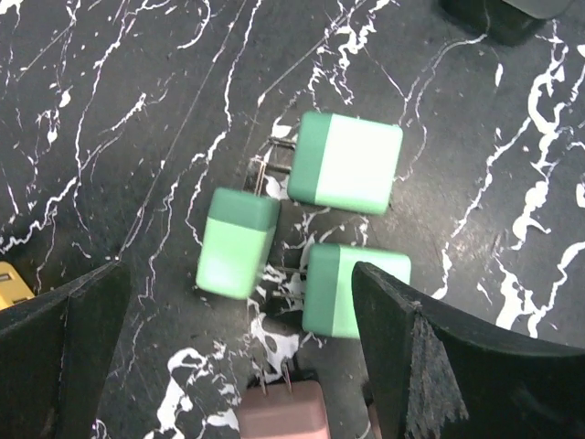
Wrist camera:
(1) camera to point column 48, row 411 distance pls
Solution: 87 millimetres
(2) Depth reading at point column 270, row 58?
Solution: 207 millimetres
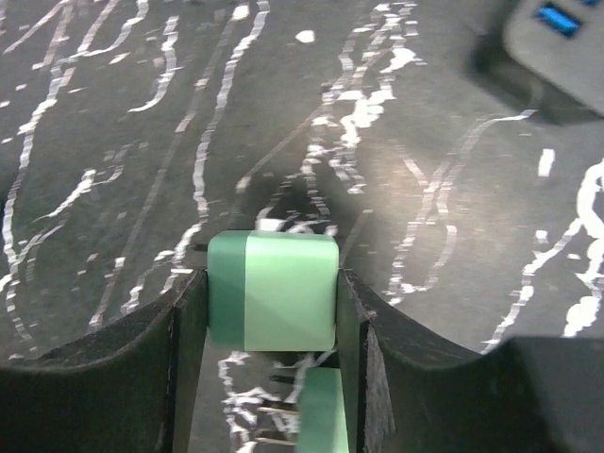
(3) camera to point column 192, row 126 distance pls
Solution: 164 millimetres
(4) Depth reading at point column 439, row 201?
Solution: 160 millimetres
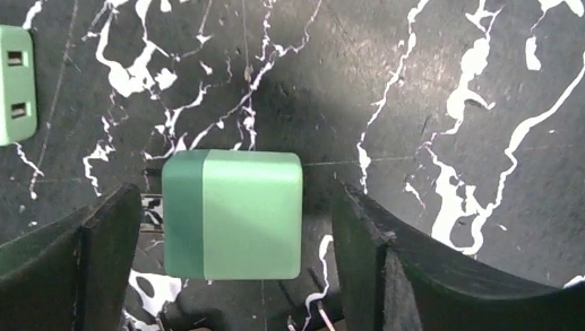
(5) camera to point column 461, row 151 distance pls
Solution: 182 millimetres
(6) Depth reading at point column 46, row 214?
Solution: 186 millimetres
